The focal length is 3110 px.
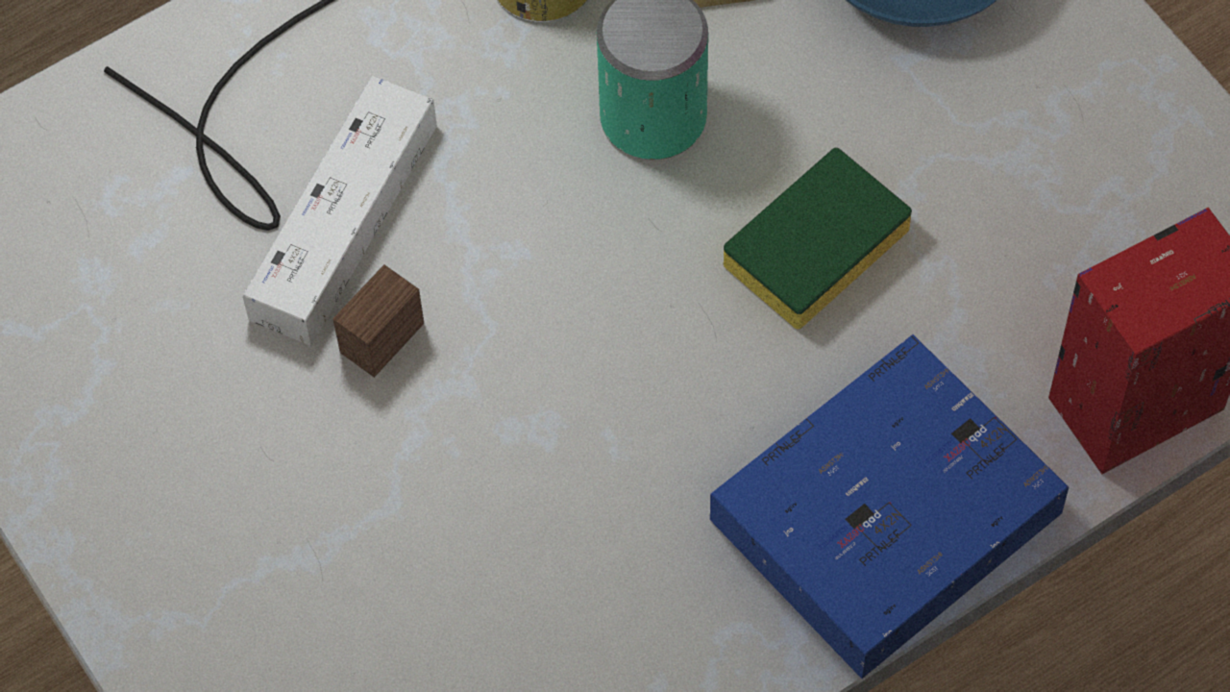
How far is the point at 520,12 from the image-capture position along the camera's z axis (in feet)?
7.149

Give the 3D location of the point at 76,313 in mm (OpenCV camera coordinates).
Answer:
(-361, -22, 2086)

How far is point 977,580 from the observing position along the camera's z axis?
1.978 meters

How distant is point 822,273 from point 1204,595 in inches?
38.34

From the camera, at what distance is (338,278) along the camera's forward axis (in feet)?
6.795

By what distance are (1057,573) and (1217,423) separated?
89.0cm

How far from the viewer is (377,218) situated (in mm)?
2101

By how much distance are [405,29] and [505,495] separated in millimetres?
369

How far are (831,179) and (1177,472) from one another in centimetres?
30.2

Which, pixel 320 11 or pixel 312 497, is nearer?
pixel 312 497

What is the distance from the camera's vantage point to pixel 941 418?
1992 millimetres

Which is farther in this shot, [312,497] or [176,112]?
[176,112]

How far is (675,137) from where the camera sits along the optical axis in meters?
2.110

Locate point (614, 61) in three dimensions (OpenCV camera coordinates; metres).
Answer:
(0.000, -0.187, 2.044)

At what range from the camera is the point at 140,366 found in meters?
2.067

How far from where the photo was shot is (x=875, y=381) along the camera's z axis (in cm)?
200.6
